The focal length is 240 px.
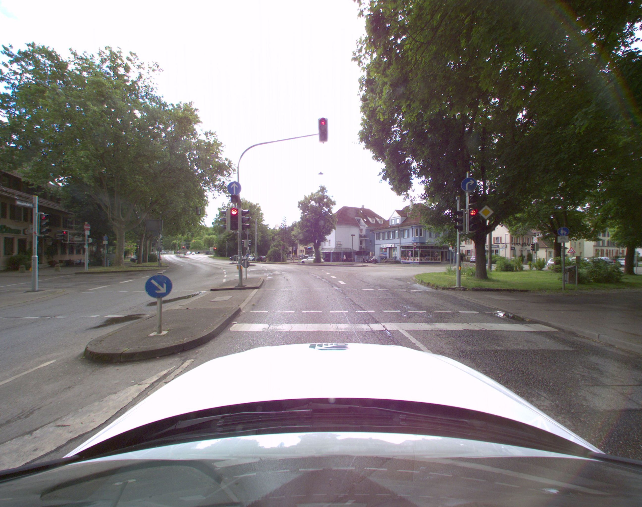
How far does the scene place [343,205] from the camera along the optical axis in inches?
2512

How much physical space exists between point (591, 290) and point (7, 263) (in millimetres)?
41483

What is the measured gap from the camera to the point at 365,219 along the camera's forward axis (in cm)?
6219

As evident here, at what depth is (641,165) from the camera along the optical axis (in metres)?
8.21

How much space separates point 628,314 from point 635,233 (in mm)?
17891

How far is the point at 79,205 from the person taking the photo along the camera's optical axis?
26374 mm

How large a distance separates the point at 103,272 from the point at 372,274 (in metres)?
22.0

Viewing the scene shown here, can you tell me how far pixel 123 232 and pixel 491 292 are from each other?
29.5 meters

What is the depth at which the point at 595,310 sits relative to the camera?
22.1ft

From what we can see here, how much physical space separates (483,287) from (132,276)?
22.2 meters

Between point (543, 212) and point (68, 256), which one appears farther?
point (68, 256)

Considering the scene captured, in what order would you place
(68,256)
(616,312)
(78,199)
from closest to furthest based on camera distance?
(616,312) < (78,199) < (68,256)

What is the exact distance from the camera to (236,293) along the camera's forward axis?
29.6ft

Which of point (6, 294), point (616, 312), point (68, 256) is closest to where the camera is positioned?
point (616, 312)

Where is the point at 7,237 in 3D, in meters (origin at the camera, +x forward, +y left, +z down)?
(21.07, 27.87, -1.28)

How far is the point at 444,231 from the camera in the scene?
1686 cm

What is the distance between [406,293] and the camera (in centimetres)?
927

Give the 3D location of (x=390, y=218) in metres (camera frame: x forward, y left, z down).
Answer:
(50.42, -13.71, -6.97)

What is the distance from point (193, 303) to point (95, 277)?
51.0 ft

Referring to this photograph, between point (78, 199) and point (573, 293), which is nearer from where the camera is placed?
point (573, 293)

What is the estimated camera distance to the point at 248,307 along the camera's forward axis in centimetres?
675

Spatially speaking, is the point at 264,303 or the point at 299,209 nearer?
the point at 264,303

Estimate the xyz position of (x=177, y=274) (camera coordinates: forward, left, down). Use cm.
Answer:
(1954, 1199, 178)
